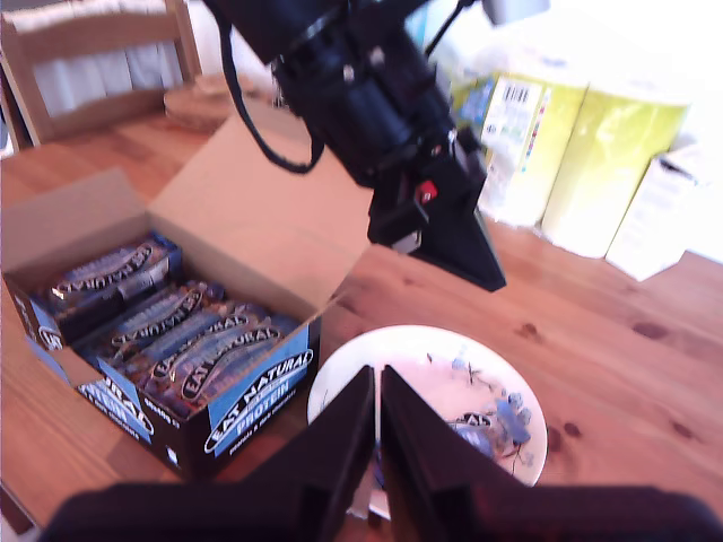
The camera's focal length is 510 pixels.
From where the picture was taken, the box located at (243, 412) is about 38.6cm away.
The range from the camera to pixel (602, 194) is 63.8cm.
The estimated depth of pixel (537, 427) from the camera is 42.1cm.
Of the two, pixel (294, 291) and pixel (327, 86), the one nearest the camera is pixel (327, 86).
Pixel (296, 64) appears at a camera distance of 20.7cm.
